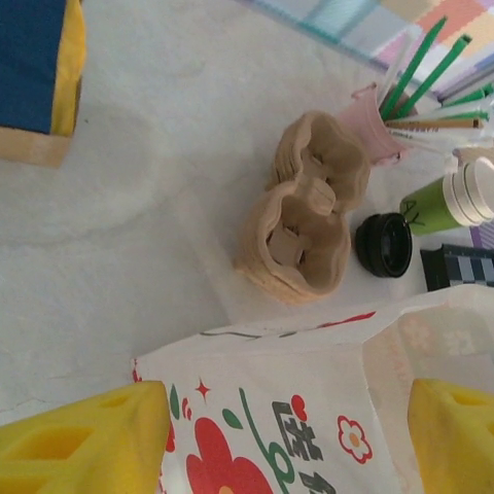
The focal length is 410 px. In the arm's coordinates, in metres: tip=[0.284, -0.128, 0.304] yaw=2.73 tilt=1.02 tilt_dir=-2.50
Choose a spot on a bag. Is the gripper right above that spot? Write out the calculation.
Bag: at (300, 413)
Where the gripper would land: (45, 408)
Error right in the image ≈ 0.059 m
Error up in the image ≈ -0.004 m
Image right, in the arm's axes = (cos(yaw), sin(yaw)) = (cos(2.73), sin(2.73)) = (-0.916, 0.400)
Image up, in the arm's axes = (-sin(yaw), cos(yaw)) = (-0.400, -0.916)
Move = error right × image right + error up × image up = 0.059 × (-0.916, 0.400) + (-0.004) × (-0.400, -0.916) = (-0.052, 0.027) m
New position = tip + move = (0.284, -0.128) + (-0.052, 0.027) = (0.232, -0.101) m
Distance to move = √((-0.052)² + 0.027²) = 0.059 m
Lined up (within 0.02 m)? 0.059 ≥ 0.02, so no
